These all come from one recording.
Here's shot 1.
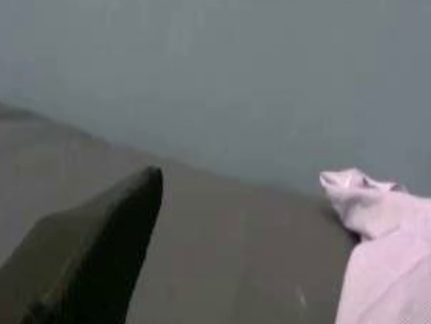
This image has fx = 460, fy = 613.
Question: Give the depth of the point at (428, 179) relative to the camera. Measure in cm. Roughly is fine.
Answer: 71 cm.

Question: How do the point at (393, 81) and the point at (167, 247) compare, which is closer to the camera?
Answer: The point at (167, 247).

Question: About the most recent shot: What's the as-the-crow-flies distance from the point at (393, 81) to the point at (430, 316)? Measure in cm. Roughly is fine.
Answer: 37 cm.

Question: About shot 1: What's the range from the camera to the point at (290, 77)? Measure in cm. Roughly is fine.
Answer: 73 cm.

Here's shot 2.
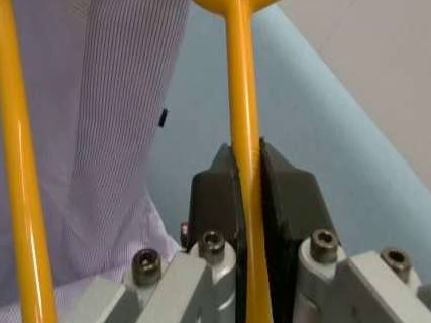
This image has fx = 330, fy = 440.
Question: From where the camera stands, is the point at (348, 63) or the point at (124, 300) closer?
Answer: The point at (124, 300).

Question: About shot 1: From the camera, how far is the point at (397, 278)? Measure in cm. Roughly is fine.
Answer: 42 cm.

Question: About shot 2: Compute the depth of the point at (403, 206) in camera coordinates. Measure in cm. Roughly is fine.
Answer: 44 cm.

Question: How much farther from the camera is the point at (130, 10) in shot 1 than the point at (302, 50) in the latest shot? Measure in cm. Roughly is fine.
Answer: 23 cm.

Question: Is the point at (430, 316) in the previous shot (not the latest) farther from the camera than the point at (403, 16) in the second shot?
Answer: No.

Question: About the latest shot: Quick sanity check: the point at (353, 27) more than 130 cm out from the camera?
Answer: No.

